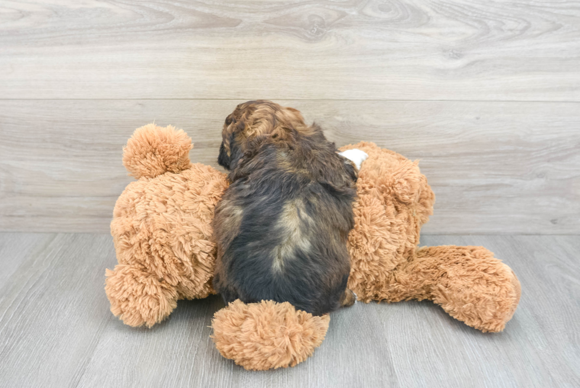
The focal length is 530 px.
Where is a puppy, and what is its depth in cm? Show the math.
Location: (283, 211)
Edges: (269, 102), (296, 307)
Size in pixels = √((296 - 269)² + (307 - 102)²) = 207 px
Physical size ≈ 22.6 cm
Distance from the camera = focal length · physical size / size in pixels = 530 · 22.6 / 207 = 57.9 cm
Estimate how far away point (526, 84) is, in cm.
75.3
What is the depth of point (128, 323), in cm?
61.2
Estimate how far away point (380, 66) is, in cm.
73.7
